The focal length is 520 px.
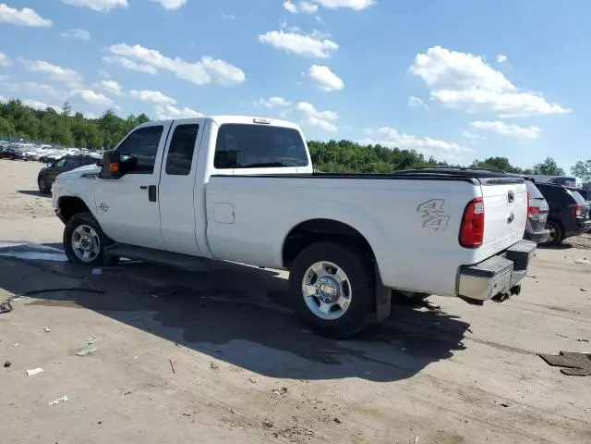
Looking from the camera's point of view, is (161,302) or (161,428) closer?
(161,428)

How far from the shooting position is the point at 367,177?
4.79m

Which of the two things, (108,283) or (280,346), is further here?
(108,283)

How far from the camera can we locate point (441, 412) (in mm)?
3742

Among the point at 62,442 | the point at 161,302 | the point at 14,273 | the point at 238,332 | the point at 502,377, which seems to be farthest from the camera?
the point at 14,273

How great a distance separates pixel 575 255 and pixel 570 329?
708cm

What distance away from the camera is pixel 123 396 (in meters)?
3.79

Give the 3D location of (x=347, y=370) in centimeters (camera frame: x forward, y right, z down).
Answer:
(443, 45, 127)

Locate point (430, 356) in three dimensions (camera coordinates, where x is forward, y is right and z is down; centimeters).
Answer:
(486, 128, 127)

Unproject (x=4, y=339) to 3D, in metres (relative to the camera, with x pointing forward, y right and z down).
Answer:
(4.80, -2.72, 1.10)

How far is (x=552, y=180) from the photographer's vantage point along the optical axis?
21047mm

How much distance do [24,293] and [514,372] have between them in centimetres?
555

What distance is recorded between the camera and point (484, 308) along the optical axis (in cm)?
659

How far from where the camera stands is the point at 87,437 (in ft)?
10.6

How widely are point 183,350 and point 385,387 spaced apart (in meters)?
1.86

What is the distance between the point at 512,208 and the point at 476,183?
3.66 ft

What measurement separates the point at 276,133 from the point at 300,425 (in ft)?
14.4

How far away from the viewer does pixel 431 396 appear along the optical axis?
158 inches

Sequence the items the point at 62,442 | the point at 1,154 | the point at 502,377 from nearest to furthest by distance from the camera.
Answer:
the point at 62,442 < the point at 502,377 < the point at 1,154

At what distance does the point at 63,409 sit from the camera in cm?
356

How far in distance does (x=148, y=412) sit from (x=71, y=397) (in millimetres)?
632

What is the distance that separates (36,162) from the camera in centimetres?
5812

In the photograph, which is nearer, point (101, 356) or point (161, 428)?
point (161, 428)
